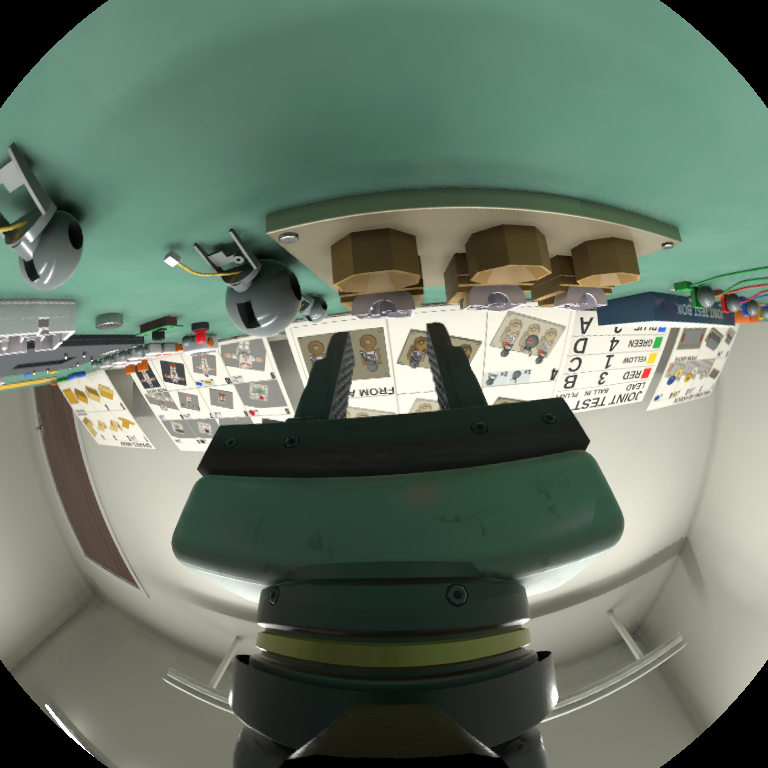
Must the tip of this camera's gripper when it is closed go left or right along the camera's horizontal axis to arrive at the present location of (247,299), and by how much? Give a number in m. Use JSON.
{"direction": "left", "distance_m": 0.068}

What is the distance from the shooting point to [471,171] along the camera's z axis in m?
0.072

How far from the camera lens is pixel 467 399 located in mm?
98

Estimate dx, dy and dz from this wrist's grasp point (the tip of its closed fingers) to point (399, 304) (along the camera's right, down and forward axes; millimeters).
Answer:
(5, -17, -18)

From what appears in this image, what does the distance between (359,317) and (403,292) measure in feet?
0.105

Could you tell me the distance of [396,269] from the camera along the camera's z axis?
0.103 metres

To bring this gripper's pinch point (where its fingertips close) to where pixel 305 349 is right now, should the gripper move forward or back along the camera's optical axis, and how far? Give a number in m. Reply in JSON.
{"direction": "forward", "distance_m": 0.234}

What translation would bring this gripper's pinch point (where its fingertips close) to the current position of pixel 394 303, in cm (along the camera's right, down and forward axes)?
(0.2, -1.8, -1.8)

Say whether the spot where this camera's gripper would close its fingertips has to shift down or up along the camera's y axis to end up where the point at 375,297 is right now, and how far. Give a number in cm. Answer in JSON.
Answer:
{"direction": "up", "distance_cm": 2.1}

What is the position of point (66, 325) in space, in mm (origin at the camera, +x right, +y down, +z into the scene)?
(-188, -35, 89)

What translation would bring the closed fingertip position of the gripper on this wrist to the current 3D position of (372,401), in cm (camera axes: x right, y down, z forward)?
(-2.1, 5.2, 28.8)

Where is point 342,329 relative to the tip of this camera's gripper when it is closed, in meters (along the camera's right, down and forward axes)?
(-0.059, -0.049, 0.214)

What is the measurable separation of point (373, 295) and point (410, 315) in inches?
1.45

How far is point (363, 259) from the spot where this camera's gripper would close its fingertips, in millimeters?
65

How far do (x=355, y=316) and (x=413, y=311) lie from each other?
0.032 meters

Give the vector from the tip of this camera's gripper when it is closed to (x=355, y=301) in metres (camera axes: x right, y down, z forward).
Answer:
(-0.018, -0.019, -0.017)

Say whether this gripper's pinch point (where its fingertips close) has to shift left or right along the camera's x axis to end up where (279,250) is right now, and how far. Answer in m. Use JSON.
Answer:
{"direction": "left", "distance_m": 0.056}

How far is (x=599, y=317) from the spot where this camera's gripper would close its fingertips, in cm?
40.0

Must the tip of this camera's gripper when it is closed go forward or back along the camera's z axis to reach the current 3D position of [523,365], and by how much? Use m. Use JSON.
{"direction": "forward", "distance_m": 0.237}

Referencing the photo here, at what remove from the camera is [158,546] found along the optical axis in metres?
0.817
